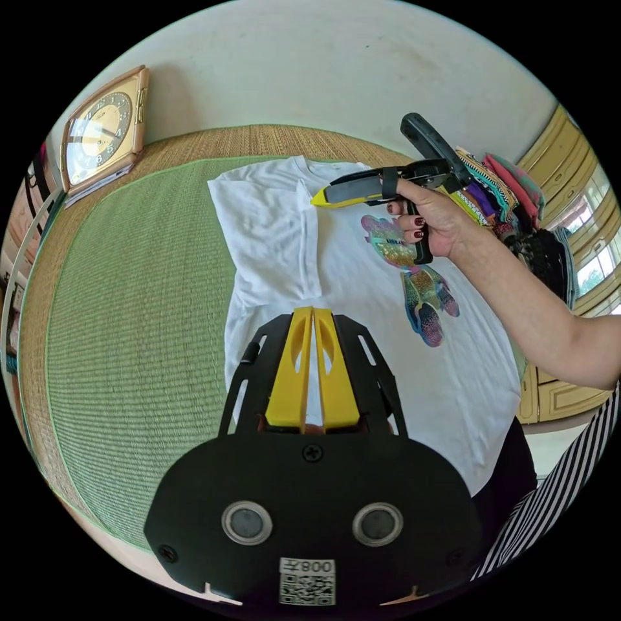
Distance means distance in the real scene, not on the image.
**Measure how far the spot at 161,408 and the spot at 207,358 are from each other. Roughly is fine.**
around 8 centimeters

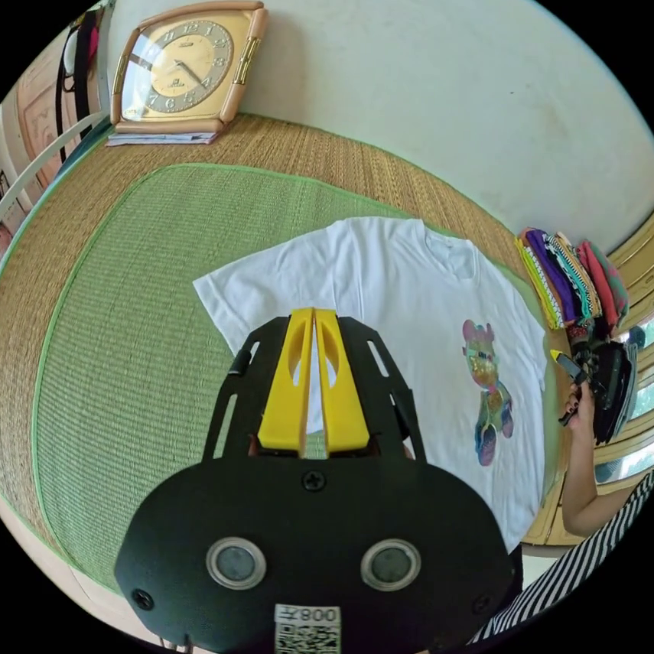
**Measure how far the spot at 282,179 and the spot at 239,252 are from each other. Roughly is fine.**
around 17 centimeters

